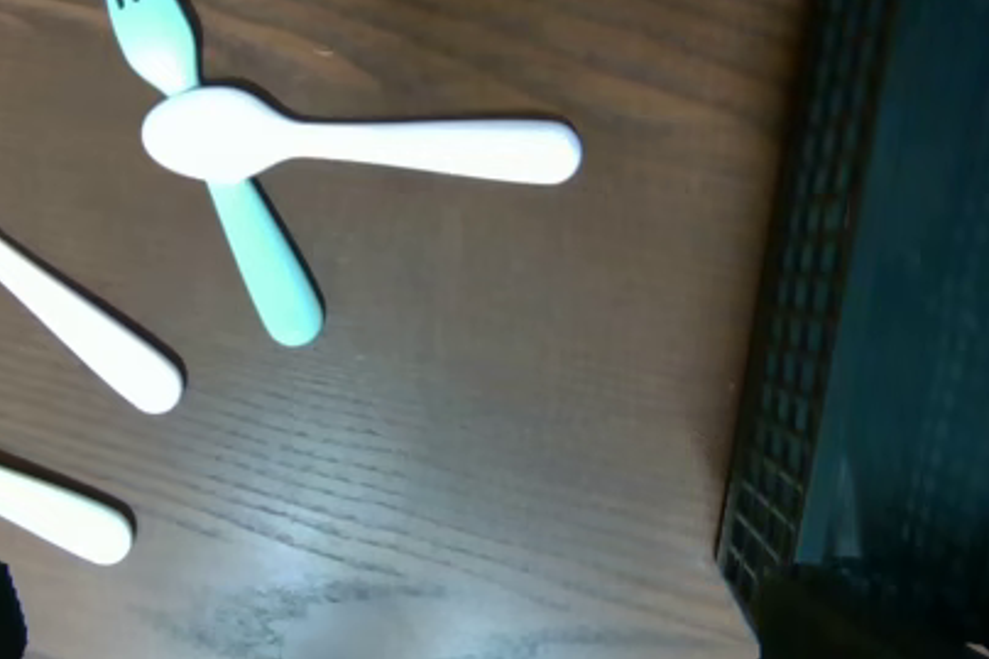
Is the gripper lined up with the teal fork at <153, 25> to within 0.05 metres? Reply YES or NO.
Answer:
NO
Do we move right or left to line up with the white spoon at <216, 135>?
Answer:
left
how much further does the gripper need to advance to be level with the white spoon at <216, 135>
(in m)
Answer:
approx. 0.220 metres
In which lateral direction, left or right, does the black basket at <946, 422> sit relative to the gripper?
Answer:
right
How far is the white spoon at <216, 135> displaced vertically from the end effector's aim, in the end effector frame (m)?
Answer:
up: 0.006 metres
